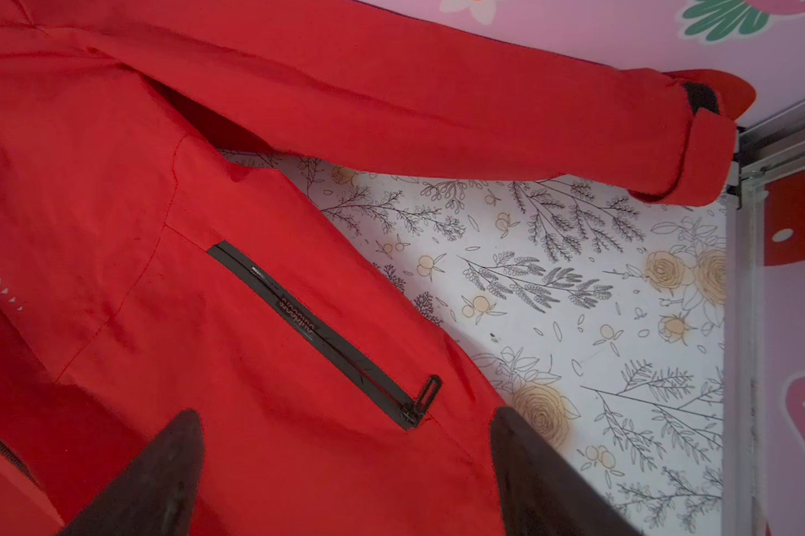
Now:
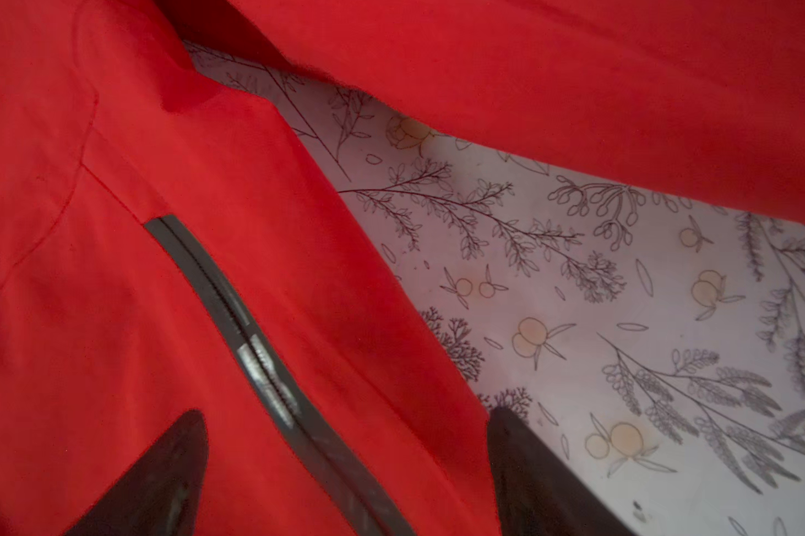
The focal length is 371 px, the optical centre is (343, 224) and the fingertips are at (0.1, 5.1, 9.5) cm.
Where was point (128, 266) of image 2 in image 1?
[198, 278]
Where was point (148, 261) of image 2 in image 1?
[211, 272]
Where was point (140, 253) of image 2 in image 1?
[205, 269]
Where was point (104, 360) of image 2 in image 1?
[192, 335]
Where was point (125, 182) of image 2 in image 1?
[194, 229]
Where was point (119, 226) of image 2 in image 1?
[190, 256]
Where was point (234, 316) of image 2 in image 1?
[272, 290]
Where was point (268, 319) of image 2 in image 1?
[292, 285]
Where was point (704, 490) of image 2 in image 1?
[520, 318]
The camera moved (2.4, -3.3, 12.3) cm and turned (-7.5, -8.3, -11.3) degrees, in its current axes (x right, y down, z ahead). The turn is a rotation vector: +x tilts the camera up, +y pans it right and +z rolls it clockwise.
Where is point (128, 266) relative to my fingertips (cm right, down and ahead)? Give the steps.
Same point in image 1: (198, 278)
Lens distortion: small
Corrected for the turn = (198, 278) rotated by (7.5, 8.3, 11.3) degrees = (255, 205)
Shift in x = 255 - 128 = 127 px
Pixels from centre = 255 - 343 = -88 px
Depth = (focal length * move right - pixels from centre * move ahead) / shift = (371 * 2.4 - (-88) * 12.3) / 127 = (890.4 - (-1082.4)) / 127 = 1972.8 / 127 = 15.5 cm
Right of the camera: about -9.0 cm
Down from the camera: about 1.6 cm
From the fingertips = (right, down, depth) - fingertips = (-9.0, 1.6, 15.5) - (0.1, 5.1, 9.5) = (-9.1, -3.5, 6.0) cm
Would closing now pinch that exact spot? no
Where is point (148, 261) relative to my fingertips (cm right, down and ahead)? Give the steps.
Same point in image 1: (211, 272)
Lens distortion: small
Corrected for the turn = (211, 272) rotated by (7.5, 8.3, 11.3) degrees = (267, 202)
Shift in x = 267 - 148 = 119 px
Pixels from centre = 267 - 343 = -76 px
Depth = (focal length * move right - pixels from centre * move ahead) / shift = (371 * 2.4 - (-76) * 12.3) / 119 = (890.4 - (-934.8)) / 119 = 1825.2 / 119 = 15.3 cm
Right of the camera = (x - centre x) * depth / focal length = (148 - 343) * 15.3 / 371 = -8.0 cm
Down from the camera = (y - centre y) * depth / focal length = (261 - 224) * 15.3 / 371 = 1.5 cm
From the fingertips = (right, down, depth) - fingertips = (-8.0, 1.5, 15.3) - (0.1, 5.1, 9.5) = (-8.1, -3.6, 5.8) cm
Would closing now pinch that exact spot? no
